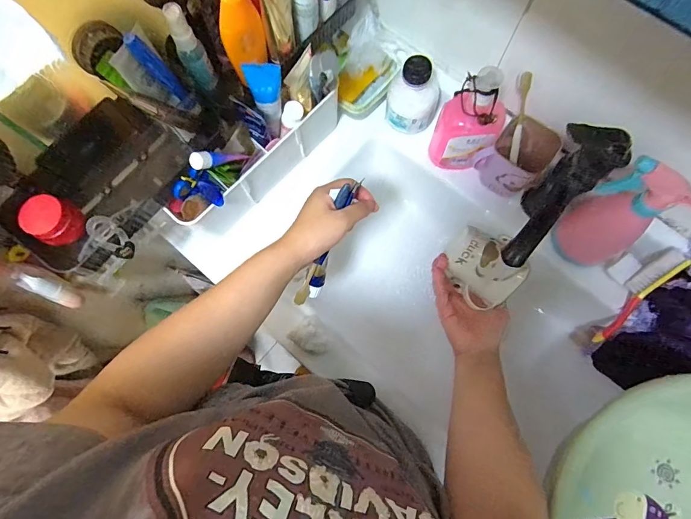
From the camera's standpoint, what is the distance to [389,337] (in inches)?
27.98

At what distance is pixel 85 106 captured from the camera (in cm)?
45.8

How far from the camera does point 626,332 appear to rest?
56.9 cm

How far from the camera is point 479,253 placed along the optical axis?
531mm

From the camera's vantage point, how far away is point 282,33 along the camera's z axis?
0.473 metres

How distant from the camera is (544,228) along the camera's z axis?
471 mm

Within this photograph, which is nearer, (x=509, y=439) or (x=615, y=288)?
(x=509, y=439)

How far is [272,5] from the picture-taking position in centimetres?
42.9

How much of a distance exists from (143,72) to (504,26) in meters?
0.452

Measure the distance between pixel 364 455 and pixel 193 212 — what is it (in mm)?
361

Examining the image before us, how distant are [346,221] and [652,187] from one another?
353 mm

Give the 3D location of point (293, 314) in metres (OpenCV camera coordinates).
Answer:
(-0.077, 0.082, 0.574)

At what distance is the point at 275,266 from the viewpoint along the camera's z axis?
1.316 feet

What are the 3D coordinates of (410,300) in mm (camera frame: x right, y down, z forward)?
(119, 76, 714)

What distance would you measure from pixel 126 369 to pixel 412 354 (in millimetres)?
476

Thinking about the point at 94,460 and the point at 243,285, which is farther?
the point at 243,285

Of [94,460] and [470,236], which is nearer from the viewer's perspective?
[94,460]

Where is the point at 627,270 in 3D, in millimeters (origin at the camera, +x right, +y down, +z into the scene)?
(406, 16, 559)

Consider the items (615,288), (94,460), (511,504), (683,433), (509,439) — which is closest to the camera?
(94,460)

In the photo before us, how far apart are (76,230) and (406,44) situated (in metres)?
0.553

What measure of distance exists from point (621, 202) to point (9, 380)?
776 mm

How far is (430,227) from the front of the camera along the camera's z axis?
0.709m

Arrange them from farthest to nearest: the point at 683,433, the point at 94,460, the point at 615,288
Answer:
the point at 615,288 > the point at 683,433 > the point at 94,460
